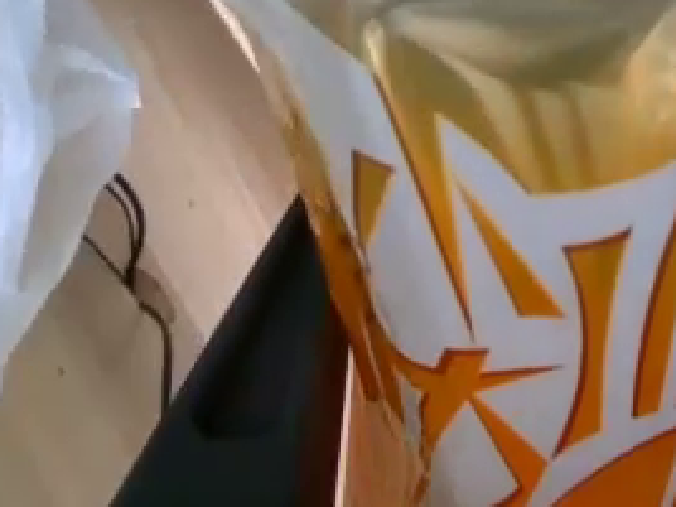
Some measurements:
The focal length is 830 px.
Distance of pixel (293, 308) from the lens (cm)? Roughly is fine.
About 10 centimetres

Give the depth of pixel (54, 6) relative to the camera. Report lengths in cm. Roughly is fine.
About 35 centimetres

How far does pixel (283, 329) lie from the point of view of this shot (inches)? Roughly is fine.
About 4 inches

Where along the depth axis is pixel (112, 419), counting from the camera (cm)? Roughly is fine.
About 44 centimetres

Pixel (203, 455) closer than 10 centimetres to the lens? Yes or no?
Yes

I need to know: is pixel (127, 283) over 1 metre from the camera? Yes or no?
No

